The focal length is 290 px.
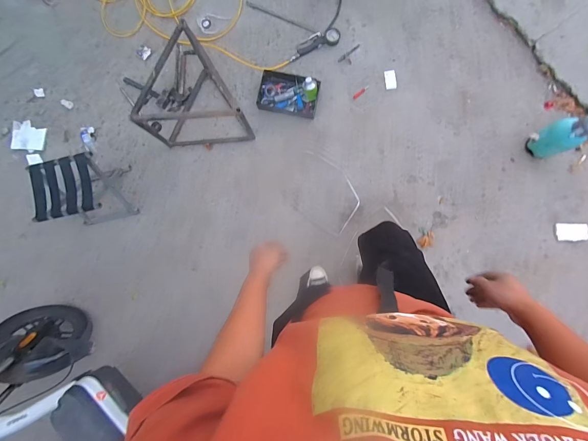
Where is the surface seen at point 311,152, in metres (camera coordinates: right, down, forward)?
(0.088, -0.339, 1.430)

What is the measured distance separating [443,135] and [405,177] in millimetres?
278

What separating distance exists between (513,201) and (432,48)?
0.846 metres

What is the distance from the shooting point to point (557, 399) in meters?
0.192

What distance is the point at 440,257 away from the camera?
1.387 meters

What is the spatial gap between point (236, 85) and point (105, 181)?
817 millimetres

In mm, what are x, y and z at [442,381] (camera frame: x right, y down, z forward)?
(109, 118, 212)

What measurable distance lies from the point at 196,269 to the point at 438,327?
1370mm

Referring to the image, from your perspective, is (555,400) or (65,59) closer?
(555,400)

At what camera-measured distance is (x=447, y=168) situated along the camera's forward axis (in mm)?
1427

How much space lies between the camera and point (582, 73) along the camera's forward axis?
1.374m

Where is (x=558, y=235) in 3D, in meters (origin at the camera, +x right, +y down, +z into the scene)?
(1.263, 0.069, 1.380)

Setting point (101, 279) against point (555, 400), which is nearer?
point (555, 400)

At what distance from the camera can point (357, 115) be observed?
57.32 inches

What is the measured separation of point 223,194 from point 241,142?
0.923 feet

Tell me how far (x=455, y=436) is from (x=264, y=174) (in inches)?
53.33

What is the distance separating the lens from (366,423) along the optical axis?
7.40 inches

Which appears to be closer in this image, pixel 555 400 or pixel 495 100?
pixel 555 400

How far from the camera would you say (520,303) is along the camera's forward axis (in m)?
0.473

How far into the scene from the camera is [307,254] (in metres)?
1.429

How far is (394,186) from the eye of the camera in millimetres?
1437
